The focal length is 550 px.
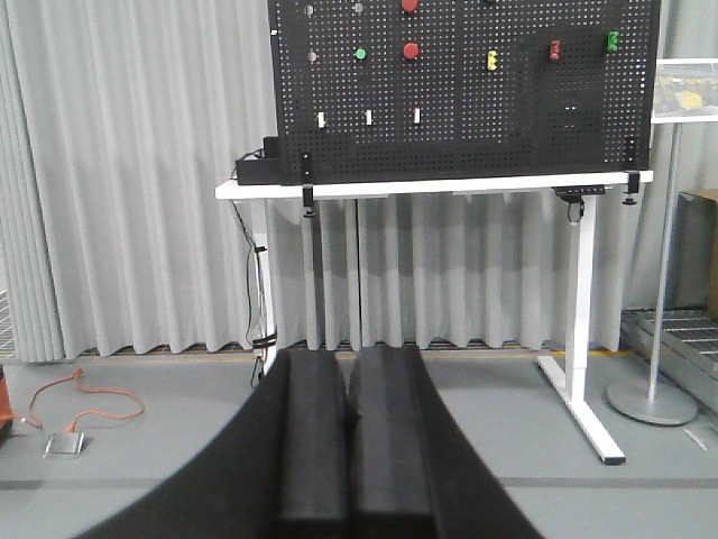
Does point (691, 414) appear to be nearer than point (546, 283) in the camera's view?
Yes

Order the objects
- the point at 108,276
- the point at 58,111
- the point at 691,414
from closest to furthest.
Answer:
the point at 691,414 → the point at 58,111 → the point at 108,276

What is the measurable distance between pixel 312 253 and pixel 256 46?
32.77 inches

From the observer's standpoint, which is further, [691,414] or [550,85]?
[691,414]

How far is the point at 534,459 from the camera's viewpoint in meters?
1.650

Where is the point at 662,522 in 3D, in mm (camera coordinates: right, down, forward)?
(785, 689, 1378)

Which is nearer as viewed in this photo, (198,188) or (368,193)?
(368,193)

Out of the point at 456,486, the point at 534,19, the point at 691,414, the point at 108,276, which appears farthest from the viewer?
the point at 108,276

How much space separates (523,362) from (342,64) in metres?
1.477

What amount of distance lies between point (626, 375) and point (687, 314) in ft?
1.158

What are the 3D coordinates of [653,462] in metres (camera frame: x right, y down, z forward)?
(0.894, 0.632, 1.621)

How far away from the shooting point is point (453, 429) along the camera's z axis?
0.089m

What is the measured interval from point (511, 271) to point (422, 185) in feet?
3.248

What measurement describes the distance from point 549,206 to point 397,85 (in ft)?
3.549

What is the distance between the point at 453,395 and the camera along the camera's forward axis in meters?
2.029

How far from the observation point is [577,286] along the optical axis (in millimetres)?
1803

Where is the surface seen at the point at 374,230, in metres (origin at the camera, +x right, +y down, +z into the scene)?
(0.114, -0.059, 2.253)

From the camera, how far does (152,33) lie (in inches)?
83.51

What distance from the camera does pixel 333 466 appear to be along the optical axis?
3.27 inches

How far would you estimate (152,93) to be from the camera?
217.9 cm

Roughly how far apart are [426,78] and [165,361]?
1668mm

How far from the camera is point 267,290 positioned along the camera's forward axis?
5.997 ft

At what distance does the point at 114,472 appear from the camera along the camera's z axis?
1665 millimetres
